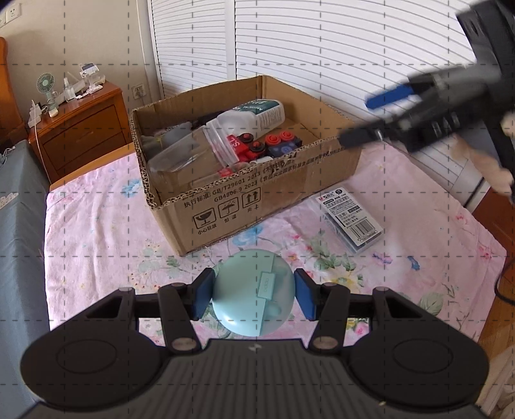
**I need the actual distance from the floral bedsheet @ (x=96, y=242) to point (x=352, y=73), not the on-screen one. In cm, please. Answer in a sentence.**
I get 59.5 centimetres.

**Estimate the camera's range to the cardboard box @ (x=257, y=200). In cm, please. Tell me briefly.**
About 23.4 centimetres from the camera.

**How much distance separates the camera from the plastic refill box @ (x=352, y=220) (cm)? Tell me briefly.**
25.4 centimetres or so.

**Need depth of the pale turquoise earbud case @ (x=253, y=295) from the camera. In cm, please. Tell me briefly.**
Estimated at 13.0 centimetres.

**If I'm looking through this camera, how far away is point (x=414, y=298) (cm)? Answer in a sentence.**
I'd say 19.7 centimetres.

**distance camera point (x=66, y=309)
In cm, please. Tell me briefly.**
Looks like 18.5 centimetres.

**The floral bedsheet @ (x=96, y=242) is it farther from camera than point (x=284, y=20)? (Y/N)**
N

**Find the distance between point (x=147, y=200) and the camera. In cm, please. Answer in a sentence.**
I'd say 18.2 centimetres.

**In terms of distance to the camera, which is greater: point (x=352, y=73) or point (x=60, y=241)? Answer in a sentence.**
Point (x=352, y=73) is more distant.

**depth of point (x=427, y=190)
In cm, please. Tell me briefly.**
About 29.5 centimetres from the camera.

